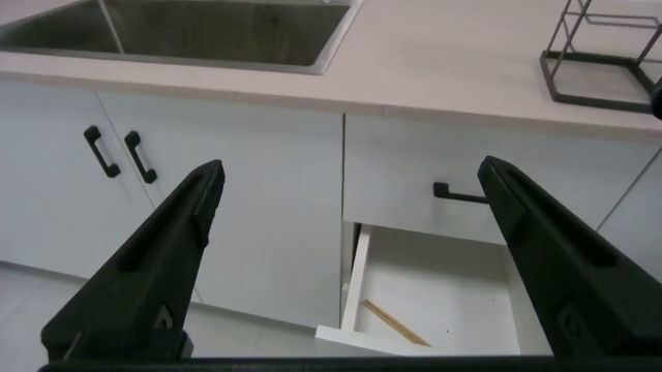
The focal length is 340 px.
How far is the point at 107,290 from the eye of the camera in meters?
0.073

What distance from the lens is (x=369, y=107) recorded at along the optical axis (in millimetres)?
421

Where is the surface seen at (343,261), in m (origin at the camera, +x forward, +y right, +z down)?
(0.677, 0.034, 0.142)

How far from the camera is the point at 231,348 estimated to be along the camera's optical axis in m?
0.924

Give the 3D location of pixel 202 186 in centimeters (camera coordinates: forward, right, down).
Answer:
(11.2, -4.1, -0.2)

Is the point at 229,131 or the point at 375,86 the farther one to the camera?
the point at 229,131

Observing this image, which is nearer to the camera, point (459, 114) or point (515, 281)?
point (459, 114)

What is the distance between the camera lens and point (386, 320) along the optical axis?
0.644m

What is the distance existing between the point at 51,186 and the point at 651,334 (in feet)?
3.044

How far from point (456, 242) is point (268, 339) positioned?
57.0 centimetres

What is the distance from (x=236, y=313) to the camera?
98.4 centimetres

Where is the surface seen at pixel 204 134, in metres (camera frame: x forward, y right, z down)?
(0.528, -0.192, -0.089)

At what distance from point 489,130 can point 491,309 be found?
0.405 m

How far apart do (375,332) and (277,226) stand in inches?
10.62

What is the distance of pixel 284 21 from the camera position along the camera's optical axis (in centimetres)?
81.0

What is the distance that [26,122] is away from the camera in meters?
0.604

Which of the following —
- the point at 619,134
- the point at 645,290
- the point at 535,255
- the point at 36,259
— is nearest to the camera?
the point at 645,290

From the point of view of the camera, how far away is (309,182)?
1.802 feet

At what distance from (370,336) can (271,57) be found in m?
0.703

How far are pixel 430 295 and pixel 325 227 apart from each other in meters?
0.266

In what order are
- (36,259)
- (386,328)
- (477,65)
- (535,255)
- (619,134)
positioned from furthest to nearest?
(36,259) → (386,328) → (477,65) → (619,134) → (535,255)

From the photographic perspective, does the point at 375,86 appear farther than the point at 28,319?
No

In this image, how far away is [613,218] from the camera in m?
0.475
